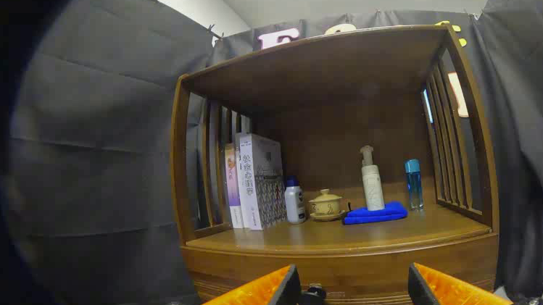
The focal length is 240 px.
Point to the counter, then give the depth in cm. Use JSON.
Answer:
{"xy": [345, 236], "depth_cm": 36.9}

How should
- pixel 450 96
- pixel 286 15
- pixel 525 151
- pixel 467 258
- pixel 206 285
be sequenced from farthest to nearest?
pixel 286 15 → pixel 525 151 → pixel 206 285 → pixel 450 96 → pixel 467 258

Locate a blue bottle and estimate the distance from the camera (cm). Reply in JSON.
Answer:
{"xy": [414, 184], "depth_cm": 48.1}

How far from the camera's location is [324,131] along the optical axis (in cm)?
69.3

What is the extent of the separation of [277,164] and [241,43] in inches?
52.47

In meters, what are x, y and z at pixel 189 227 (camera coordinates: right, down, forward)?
(-0.178, 0.166, 0.445)

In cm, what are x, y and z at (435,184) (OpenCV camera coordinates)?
(43.3, 9.7, 52.1)

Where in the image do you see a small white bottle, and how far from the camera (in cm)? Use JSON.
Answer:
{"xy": [294, 200], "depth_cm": 56.7}

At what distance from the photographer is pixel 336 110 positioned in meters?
0.687

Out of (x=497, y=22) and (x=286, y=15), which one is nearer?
(x=497, y=22)

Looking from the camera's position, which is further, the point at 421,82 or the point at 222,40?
the point at 222,40

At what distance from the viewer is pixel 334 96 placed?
63.2cm

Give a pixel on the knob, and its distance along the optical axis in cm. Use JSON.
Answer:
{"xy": [314, 297], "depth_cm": 25.5}

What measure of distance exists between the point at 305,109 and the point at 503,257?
1279mm

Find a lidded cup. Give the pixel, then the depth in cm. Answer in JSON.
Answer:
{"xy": [325, 203], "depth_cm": 53.6}

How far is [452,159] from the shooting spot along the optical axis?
360 mm

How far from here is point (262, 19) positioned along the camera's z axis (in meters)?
2.634

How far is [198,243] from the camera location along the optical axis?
42.6 cm

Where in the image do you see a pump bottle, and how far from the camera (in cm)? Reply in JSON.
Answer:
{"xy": [372, 180], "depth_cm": 53.4}

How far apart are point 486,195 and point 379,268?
200 millimetres

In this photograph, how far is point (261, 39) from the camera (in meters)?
1.560

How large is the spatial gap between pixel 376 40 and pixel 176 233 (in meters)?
1.095

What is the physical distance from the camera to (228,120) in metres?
0.656
